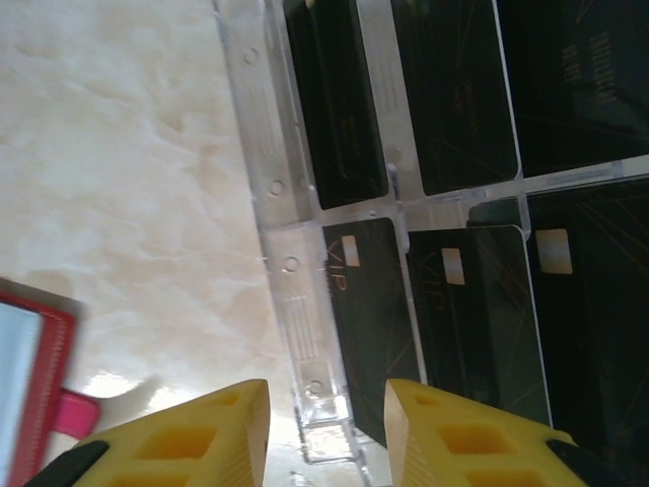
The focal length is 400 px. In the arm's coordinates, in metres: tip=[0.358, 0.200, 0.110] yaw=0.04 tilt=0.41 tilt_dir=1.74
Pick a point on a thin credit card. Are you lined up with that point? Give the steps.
Thin credit card: pixel (458, 314)
Where the gripper would land: (334, 333)
Error right in the image ≈ 0.036 m
Error up in the image ≈ 0.016 m
Image right, in the arm's axes = (cos(yaw), sin(yaw)) = (cos(0.04), sin(0.04)) = (0.999, 0.040)
Image up, in the arm's axes = (-sin(yaw), cos(yaw)) = (-0.040, 0.999)
Move = error right × image right + error up × image up = 0.036 × (0.999, 0.040) + 0.016 × (-0.040, 0.999) = (0.035, 0.017) m
Goal = tip + move = (0.358, 0.200) + (0.035, 0.017) = (0.393, 0.217) m
Distance to move = √(0.035² + 0.017²) = 0.039 m
Lined up (within 0.02 m)? 0.039 ≥ 0.02, so no
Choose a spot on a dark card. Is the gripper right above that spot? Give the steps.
Dark card: pixel (363, 268)
Where the gripper would land: (334, 333)
Error right in the image ≈ 0.010 m
Error up in the image ≈ 0.027 m
Image right, in the arm's axes = (cos(yaw), sin(yaw)) = (cos(0.04), sin(0.04)) = (0.999, 0.040)
Image up, in the arm's axes = (-sin(yaw), cos(yaw)) = (-0.040, 0.999)
Move = error right × image right + error up × image up = 0.010 × (0.999, 0.040) + 0.027 × (-0.040, 0.999) = (0.009, 0.027) m
Goal = tip + move = (0.358, 0.200) + (0.009, 0.027) = (0.367, 0.227) m
Distance to move = √(0.009² + 0.027²) = 0.028 m
Lined up (within 0.02 m)? 0.028 ≥ 0.02, so no
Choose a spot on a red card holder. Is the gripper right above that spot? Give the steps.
Red card holder: pixel (57, 325)
Where the gripper would land: (334, 333)
Error right in the image ≈ -0.137 m
Error up in the image ≈ -0.007 m
Image right, in the arm's axes = (cos(yaw), sin(yaw)) = (cos(0.04), sin(0.04)) = (0.999, 0.040)
Image up, in the arm's axes = (-sin(yaw), cos(yaw)) = (-0.040, 0.999)
Move = error right × image right + error up × image up = -0.137 × (0.999, 0.040) + (-0.007) × (-0.040, 0.999) = (-0.137, -0.012) m
Goal = tip + move = (0.358, 0.200) + (-0.137, -0.012) = (0.221, 0.188) m
Distance to move = √((-0.137)² + (-0.012)²) = 0.138 m
Lined up (within 0.02 m)? 0.138 ≥ 0.02, so no
